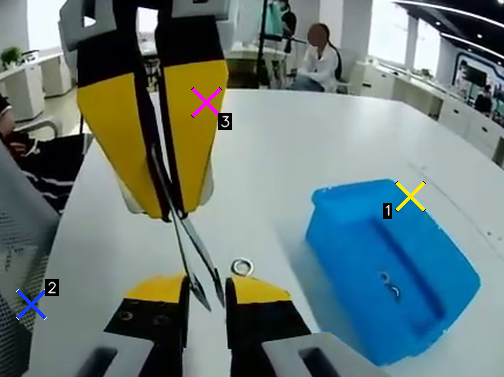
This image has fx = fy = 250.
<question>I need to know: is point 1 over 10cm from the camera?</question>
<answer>Yes</answer>
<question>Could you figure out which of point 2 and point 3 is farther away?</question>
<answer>point 2</answer>
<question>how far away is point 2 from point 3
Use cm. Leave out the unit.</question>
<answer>22.6</answer>
